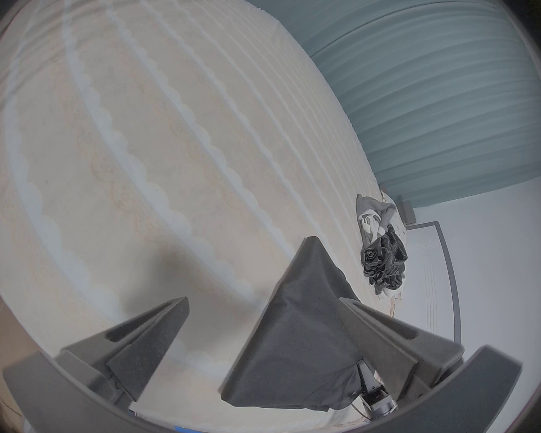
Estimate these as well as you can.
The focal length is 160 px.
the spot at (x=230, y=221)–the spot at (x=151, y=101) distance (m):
0.14
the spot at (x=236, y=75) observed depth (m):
0.21
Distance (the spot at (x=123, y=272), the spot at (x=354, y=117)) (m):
1.63
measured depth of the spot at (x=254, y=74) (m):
0.24
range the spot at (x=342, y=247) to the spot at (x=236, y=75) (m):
0.38
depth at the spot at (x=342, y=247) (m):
0.33
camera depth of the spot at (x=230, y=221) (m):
0.15
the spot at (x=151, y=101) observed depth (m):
0.11
